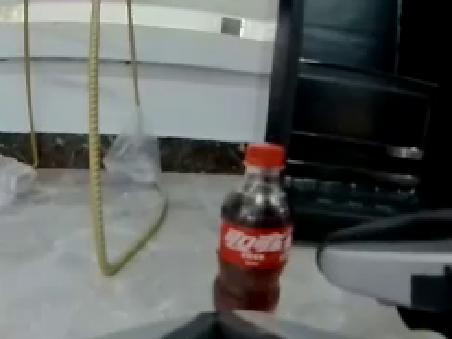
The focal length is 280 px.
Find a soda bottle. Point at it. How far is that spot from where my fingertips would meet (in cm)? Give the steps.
Where the fingertips would meet: at (227, 302), depth ≈ 11.0 cm
Soda bottle: at (257, 222), depth ≈ 20.0 cm
Ahead = object depth - fingertip depth = 20.0 - 11.0 = 9.0 cm
Right of the fingertips ≈ 2.8 cm
Down from the fingertips ≈ -1.8 cm
Straight-line distance = sqrt(ahead^2 + right^2 + down^2) = sqrt(9.0^2 + 2.8^2 + (-1.8)^2) = 9.6 cm
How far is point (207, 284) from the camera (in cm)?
28.7
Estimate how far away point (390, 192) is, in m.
0.48
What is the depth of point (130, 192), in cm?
55.8
